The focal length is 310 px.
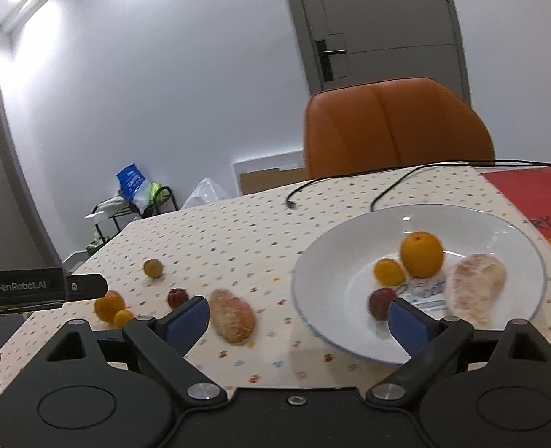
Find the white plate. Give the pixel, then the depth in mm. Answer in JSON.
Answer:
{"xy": [322, 259], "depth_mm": 286}

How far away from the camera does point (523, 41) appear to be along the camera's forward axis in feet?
2.408

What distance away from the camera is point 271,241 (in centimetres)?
40.4

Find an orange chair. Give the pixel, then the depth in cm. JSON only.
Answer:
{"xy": [398, 128], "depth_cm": 67.7}

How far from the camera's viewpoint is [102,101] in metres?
1.829

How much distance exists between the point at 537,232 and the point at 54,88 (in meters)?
2.792

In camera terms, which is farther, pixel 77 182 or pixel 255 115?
pixel 77 182

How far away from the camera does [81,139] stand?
6.533 feet

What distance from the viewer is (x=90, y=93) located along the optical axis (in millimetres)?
1819

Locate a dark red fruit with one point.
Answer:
[382, 302]

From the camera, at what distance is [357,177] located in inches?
21.39

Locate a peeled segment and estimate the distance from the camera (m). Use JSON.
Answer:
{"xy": [476, 287], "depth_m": 0.204}

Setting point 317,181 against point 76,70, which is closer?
point 317,181

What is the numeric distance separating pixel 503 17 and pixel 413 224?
122.8cm

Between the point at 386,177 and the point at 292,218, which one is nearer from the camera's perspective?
the point at 292,218

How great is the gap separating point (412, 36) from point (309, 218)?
149.2 cm

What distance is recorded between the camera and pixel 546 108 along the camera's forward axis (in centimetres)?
73.7

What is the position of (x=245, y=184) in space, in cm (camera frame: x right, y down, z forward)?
(-17.9, -22.9, 184.1)

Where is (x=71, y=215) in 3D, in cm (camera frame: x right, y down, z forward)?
(-178.0, -7.3, 233.2)

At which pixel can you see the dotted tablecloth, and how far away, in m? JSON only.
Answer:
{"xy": [246, 234], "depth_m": 0.447}

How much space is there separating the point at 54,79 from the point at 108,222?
1.248 metres

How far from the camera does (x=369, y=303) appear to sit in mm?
232
